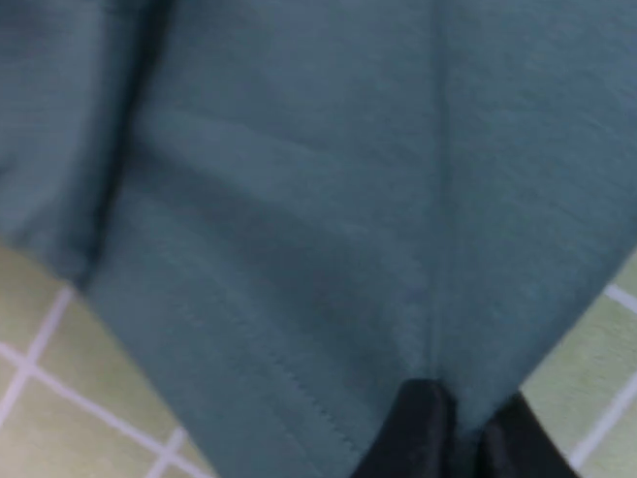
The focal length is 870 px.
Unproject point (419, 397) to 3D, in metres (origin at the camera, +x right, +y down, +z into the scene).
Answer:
(0.012, 0.020, 0.107)

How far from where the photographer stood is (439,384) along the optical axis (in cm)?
11.2

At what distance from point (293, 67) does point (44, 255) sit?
0.072 metres

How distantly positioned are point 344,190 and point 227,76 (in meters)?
0.035

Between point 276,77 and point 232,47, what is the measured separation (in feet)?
0.037

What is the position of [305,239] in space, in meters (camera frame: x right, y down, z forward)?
(-0.003, 0.000, 0.183)

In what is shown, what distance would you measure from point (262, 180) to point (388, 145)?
0.093 feet

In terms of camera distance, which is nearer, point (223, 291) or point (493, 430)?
point (493, 430)

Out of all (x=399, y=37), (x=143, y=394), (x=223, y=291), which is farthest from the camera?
(x=143, y=394)

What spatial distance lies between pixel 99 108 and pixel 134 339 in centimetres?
5.2

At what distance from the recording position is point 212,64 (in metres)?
0.188

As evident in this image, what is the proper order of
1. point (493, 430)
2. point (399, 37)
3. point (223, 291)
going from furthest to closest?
point (223, 291)
point (399, 37)
point (493, 430)

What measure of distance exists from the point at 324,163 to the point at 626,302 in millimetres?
71

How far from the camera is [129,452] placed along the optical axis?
0.223 m

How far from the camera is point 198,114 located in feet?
0.625

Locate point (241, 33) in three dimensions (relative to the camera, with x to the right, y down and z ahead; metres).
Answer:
(-0.016, -0.042, 0.184)

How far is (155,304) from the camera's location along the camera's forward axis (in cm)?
20.1

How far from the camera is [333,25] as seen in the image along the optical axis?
0.177 meters

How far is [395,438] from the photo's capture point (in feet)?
0.317

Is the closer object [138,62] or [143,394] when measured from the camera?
[138,62]

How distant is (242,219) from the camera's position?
18.8 cm

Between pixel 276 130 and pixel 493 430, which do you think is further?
pixel 276 130

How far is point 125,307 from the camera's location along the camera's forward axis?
0.206 meters
